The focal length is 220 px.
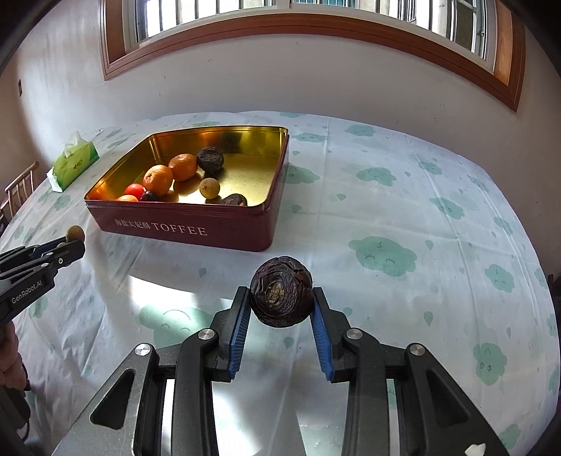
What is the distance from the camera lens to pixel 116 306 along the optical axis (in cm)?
14.9

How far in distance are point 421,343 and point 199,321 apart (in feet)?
0.586

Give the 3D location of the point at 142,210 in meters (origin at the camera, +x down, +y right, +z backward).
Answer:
(-0.025, -0.129, -0.172)

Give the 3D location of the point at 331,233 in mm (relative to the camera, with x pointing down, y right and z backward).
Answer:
(-5, 50, -208)

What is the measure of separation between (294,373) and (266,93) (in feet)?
2.140

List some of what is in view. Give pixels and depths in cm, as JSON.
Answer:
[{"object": "dark wrinkled fruit", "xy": [281, 291], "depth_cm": 10.6}, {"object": "tin", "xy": [182, 228], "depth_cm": 18.3}]

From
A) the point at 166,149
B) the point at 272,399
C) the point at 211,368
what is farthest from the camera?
the point at 166,149

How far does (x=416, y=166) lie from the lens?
1.034ft

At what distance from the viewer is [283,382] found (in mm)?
121

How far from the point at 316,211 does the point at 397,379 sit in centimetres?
18.8

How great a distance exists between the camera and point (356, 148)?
1.106 ft

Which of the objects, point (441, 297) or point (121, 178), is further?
point (121, 178)

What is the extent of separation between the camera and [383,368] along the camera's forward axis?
56mm

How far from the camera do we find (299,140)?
13.82 inches

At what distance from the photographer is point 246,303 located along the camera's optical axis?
0.103 m

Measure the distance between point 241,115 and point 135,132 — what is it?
0.316m

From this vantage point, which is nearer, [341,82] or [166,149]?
[166,149]

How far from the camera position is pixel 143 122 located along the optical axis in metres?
0.501
